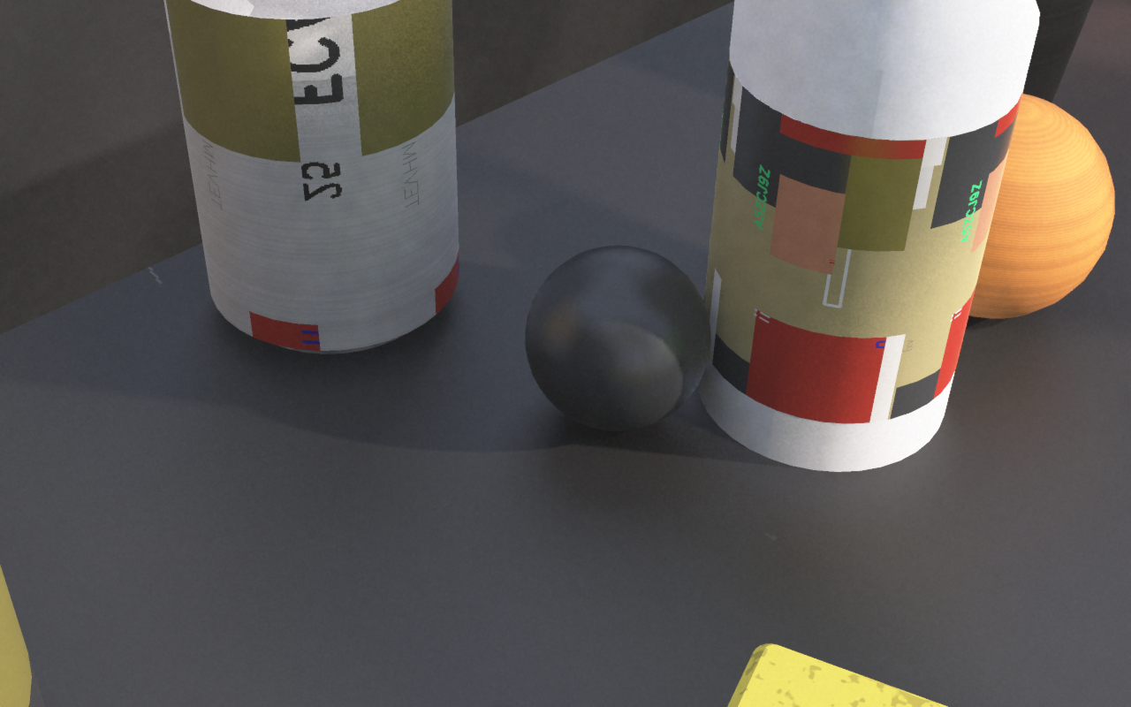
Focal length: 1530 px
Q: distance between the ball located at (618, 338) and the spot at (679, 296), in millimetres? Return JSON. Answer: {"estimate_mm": 18}
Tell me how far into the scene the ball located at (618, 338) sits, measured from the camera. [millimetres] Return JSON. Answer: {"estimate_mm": 331}
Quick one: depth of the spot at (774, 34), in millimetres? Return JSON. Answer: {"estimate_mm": 294}
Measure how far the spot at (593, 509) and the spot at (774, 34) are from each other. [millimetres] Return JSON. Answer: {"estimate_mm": 112}
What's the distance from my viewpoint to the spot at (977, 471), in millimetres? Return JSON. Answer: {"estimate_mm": 352}
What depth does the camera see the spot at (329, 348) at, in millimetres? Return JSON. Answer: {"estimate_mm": 370}
